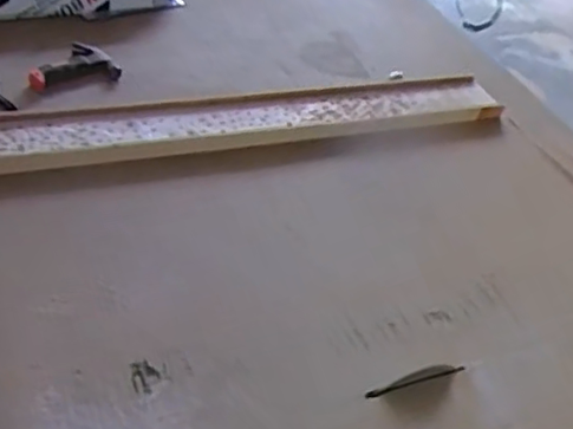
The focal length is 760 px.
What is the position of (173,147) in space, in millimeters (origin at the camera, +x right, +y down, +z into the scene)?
(-178, -106, 1189)

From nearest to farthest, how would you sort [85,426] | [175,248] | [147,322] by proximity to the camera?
[85,426] < [147,322] < [175,248]

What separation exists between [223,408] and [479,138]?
30.50 inches

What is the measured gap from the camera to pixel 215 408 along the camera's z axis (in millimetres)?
887

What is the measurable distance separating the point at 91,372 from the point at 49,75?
1.849 feet

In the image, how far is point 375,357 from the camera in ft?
3.21

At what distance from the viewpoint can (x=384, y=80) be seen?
145.5cm

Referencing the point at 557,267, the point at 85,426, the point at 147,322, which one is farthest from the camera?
the point at 557,267

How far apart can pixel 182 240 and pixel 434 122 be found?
1.876 feet

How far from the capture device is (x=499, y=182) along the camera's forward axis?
4.555ft

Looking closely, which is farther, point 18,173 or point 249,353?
point 18,173

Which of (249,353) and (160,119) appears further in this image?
(160,119)

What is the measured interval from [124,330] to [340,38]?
2.762 ft

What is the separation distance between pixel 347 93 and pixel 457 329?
1.672 feet

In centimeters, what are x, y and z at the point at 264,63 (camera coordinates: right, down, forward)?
(-4.4, -29.7, 149.6)

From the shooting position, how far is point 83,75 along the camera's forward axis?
1.28 meters

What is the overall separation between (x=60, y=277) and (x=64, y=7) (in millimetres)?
669

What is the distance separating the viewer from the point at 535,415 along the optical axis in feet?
3.22

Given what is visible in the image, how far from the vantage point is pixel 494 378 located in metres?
1.01

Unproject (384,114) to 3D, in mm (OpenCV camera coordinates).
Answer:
(176, -181, 1386)

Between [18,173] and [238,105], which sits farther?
[238,105]

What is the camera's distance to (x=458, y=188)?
1.37m

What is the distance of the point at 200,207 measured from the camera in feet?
3.75
